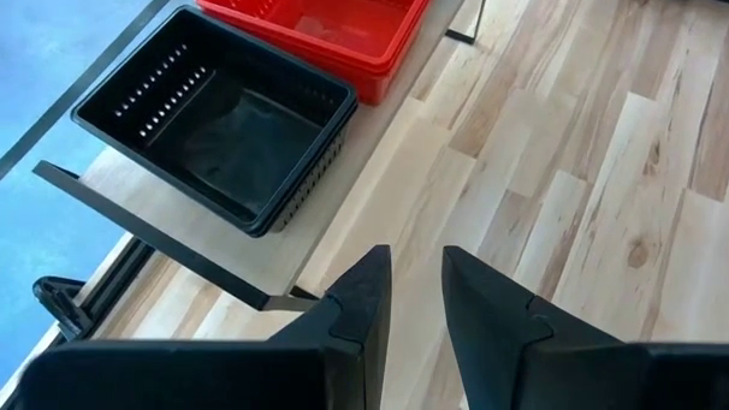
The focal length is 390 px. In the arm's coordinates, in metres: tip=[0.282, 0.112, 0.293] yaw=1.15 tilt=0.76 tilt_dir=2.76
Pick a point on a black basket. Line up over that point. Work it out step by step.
Black basket: at (214, 108)
Going straight down, the gripper lands at: (412, 337)
Error right in the image ≈ -0.154 m
Error up in the image ≈ 0.161 m
Image right, in the arm's axes = (cos(yaw), sin(yaw)) = (cos(1.15), sin(1.15)) = (0.408, 0.913)
Image up, in the arm's axes = (-sin(yaw), cos(yaw)) = (-0.913, 0.408)
Move = error right × image right + error up × image up = -0.154 × (0.408, 0.913) + 0.161 × (-0.913, 0.408) = (-0.210, -0.075) m
Target = tip + move = (0.282, 0.112) + (-0.210, -0.075) = (0.072, 0.037) m
Length of the move = √((-0.210)² + (-0.075)²) = 0.223 m
Lined up to begin with (within 0.02 m)? 0.223 ≥ 0.02, so no
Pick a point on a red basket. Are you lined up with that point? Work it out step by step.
Red basket: at (341, 19)
Going straight down, the gripper lands at: (412, 337)
Error right in the image ≈ -0.058 m
Error up in the image ≈ 0.258 m
Image right, in the arm's axes = (cos(yaw), sin(yaw)) = (cos(1.15), sin(1.15)) = (0.408, 0.913)
Image up, in the arm's axes = (-sin(yaw), cos(yaw)) = (-0.913, 0.408)
Move = error right × image right + error up × image up = -0.058 × (0.408, 0.913) + 0.258 × (-0.913, 0.408) = (-0.259, 0.052) m
Target = tip + move = (0.282, 0.112) + (-0.259, 0.052) = (0.023, 0.164) m
Length of the move = √((-0.259)² + 0.052²) = 0.264 m
Lined up (within 0.02 m)? 0.264 ≥ 0.02, so no
